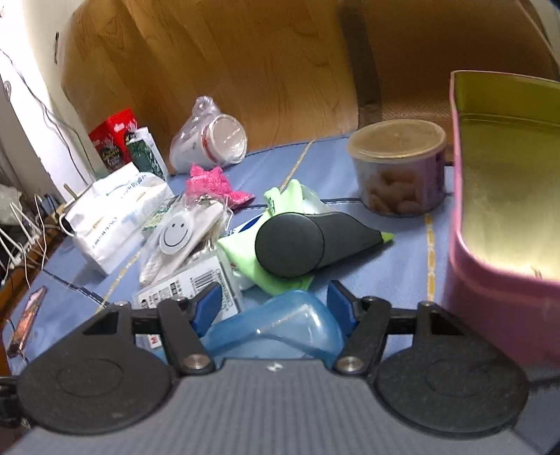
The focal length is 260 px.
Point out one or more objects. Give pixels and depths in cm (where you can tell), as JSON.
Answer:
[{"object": "green soft pack", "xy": [244, 252], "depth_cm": 19.2}, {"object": "lidded snack tub", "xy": [399, 168], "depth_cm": 16.7}, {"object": "blue case", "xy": [280, 329]}, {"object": "bagged white smiley pouch", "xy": [174, 238], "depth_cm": 21.5}, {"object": "white tissue pack", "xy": [112, 209], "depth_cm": 30.9}, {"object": "open pink tin", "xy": [496, 217], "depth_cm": 14.3}]

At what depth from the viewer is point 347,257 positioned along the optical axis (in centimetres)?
16.7

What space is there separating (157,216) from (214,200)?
0.432 ft

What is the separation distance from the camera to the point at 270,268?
0.543ft

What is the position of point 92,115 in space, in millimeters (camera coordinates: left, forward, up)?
(507, 555, 307)

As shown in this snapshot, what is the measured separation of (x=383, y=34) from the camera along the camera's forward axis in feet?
0.914

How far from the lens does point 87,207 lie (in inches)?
11.48

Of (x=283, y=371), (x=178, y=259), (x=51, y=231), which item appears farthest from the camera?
(x=51, y=231)

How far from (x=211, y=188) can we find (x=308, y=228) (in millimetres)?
136

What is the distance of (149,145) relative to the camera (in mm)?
472

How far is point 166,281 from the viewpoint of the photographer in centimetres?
18.5

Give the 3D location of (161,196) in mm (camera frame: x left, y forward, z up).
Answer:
(160, 351, 40)

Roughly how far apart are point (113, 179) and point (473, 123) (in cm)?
50.6

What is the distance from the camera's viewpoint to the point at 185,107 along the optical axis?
500 millimetres

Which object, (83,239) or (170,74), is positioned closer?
(83,239)

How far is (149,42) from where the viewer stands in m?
0.404

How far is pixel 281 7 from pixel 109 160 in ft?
1.532

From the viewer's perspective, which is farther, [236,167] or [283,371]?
[236,167]
